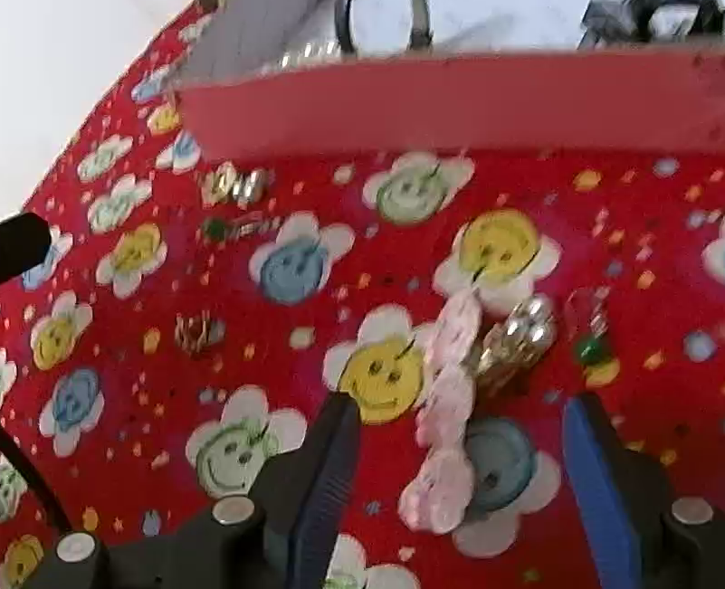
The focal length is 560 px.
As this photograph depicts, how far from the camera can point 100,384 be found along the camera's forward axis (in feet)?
0.671

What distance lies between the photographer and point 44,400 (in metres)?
0.211

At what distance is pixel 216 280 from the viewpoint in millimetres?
214

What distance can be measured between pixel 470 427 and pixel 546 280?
0.052 m

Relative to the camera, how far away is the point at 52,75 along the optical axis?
23.92 inches

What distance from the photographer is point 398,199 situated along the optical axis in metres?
0.203

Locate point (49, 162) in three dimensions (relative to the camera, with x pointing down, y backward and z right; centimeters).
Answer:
(-19.9, -77.6, -51.3)

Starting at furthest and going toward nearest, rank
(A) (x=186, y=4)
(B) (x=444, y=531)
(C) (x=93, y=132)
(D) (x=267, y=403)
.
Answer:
(A) (x=186, y=4), (C) (x=93, y=132), (D) (x=267, y=403), (B) (x=444, y=531)

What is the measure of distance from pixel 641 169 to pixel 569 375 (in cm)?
8.4

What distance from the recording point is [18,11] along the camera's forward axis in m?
0.530

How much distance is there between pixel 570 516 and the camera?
12.5 centimetres

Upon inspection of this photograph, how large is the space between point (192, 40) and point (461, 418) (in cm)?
35.5

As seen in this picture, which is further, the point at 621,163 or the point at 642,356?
the point at 621,163

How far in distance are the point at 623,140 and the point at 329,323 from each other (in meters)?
0.122

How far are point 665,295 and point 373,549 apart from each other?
0.368 ft

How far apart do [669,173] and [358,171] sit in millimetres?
119

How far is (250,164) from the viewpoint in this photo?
0.246m

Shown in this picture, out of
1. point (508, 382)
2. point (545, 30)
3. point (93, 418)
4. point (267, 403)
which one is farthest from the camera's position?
point (545, 30)

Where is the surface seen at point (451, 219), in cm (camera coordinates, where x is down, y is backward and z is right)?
(-2.6, -19.1, 3.1)

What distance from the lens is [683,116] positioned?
158mm

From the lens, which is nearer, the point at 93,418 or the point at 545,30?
the point at 93,418

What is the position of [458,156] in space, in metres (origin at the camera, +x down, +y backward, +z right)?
(-0.053, -0.207, 0.036)

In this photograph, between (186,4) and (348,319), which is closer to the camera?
(348,319)
